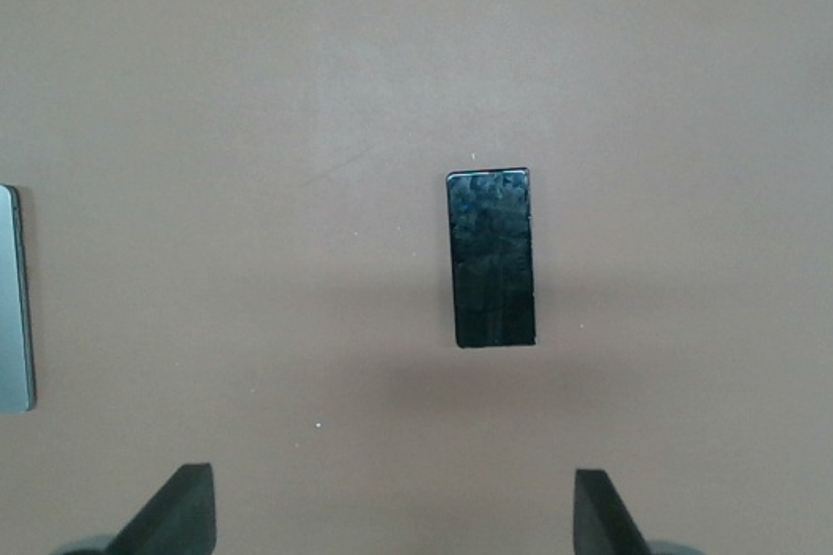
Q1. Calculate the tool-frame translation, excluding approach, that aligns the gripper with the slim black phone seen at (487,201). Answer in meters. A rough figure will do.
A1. Move the gripper 0.06 m to the right and 0.07 m up.

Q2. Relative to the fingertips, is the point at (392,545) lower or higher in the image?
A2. The point at (392,545) is lower in the image.

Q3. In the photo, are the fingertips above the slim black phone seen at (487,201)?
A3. No.

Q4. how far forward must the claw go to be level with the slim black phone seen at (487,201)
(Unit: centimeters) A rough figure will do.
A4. About 38 cm, forward only.

